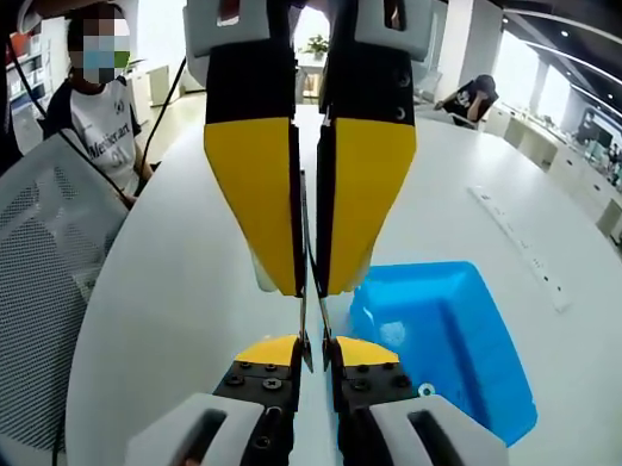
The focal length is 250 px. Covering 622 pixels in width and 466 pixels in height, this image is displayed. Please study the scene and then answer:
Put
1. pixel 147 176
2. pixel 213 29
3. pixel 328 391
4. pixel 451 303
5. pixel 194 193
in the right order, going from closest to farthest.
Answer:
pixel 213 29 < pixel 328 391 < pixel 451 303 < pixel 194 193 < pixel 147 176

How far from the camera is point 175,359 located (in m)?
0.17

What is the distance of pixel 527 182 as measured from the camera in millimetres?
497

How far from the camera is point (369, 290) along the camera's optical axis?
197 millimetres

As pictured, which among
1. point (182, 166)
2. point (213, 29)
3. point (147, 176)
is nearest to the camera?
point (213, 29)

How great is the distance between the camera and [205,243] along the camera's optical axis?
0.27 meters

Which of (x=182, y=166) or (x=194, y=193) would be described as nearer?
(x=194, y=193)

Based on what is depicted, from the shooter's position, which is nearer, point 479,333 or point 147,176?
point 479,333

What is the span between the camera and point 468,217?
34.3cm

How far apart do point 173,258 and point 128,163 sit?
68.2 cm

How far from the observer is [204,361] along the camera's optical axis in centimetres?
17.1

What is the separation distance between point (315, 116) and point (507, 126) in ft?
9.30

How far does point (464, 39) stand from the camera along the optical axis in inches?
95.93

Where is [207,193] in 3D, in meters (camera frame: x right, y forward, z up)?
(-0.147, 0.334, 0.055)

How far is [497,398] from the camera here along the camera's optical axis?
5.12 inches

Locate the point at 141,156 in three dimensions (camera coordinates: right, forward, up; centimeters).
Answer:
(-62.2, 73.6, 27.1)

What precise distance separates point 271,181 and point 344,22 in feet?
0.16

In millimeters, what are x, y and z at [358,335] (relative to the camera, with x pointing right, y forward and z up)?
(37, 189, -83)

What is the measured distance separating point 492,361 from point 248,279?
23.7 centimetres

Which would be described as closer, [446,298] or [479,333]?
[479,333]

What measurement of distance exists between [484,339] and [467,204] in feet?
0.91

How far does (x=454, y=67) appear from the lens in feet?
9.21

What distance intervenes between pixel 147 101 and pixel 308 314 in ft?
13.19
